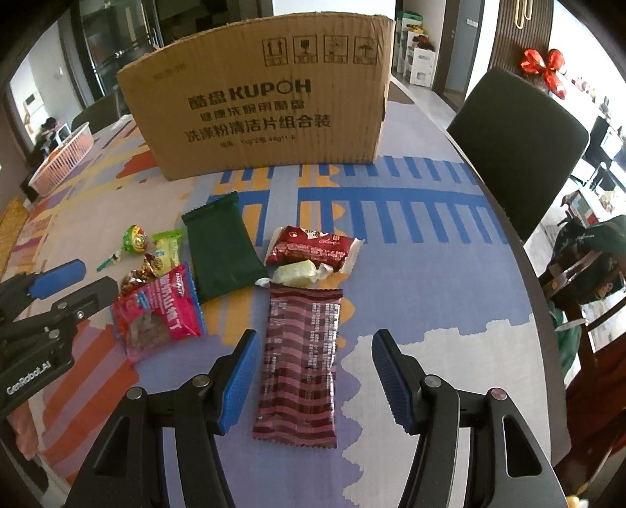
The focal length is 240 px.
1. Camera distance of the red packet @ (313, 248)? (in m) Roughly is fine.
~0.15 m
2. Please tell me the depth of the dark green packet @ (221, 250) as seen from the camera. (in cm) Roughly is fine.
~16 cm
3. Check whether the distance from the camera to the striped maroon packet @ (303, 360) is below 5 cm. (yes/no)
no
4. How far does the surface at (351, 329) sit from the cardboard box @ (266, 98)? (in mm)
~184 mm
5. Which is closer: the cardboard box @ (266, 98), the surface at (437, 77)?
the cardboard box @ (266, 98)
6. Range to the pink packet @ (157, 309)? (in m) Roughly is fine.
~0.14 m
